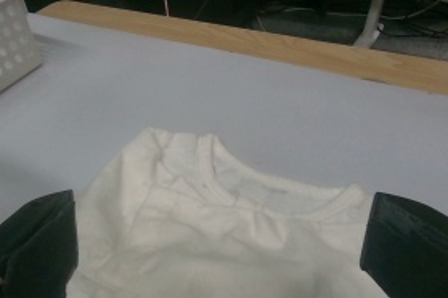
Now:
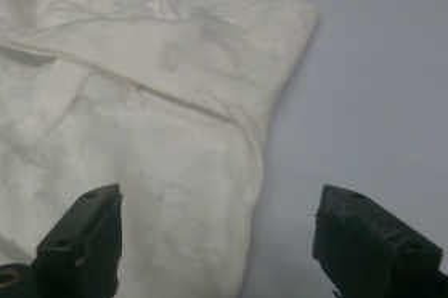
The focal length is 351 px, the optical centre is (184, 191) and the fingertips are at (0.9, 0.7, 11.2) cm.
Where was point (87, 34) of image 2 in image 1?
[187, 283]
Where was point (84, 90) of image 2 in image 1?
out of view
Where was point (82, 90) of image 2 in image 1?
out of view
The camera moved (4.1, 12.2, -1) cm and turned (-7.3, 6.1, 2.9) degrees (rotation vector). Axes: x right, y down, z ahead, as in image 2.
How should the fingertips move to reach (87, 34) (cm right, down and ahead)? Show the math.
In image 1: (187, 283)
Lens distortion: small
Corrected for the turn = (187, 283) rotated by (7.3, -6.1, -2.9) degrees = (153, 237)
Shift in y = 237 − 34 = 203 px
Pixels from centre = 237 − 191 = 46 px
Depth = (focal length × move down − pixels from centre × move ahead) / shift = (351 × 12.2 − 46 × (-1)) / 203 = (4282.2 − (-46)) / 203 = 4328.2 / 203 = 21.3 cm
Right of the camera ≈ -5.9 cm
Down from the camera ≈ -9.7 cm
From the fingertips = (right, down, depth) − fingertips = (-5.9, -9.7, 21.3) − (0.9, 0.7, 11.2) = (-6.8, -10.4, 10.1) cm
Between the fingers? no
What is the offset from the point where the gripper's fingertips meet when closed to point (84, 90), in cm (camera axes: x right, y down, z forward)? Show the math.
In image 1: out of view, so can't triangulate
Estimated depth ≈ 20.3 cm
Right of the camera = (x − centre x) × depth / focal length = (84 − 184) × 20.3 / 351 = -5.8 cm
Down from the camera = (y − centre y) × depth / focal length = (90 − 191) × 20.3 / 351 = -5.8 cm
From the fingertips = (right, down, depth) − fingertips = (-5.8, -5.8, 20.3) − (0.9, 0.7, 11.2) = (-6.7, -6.5, 9.1) cm
Between the fingers? no
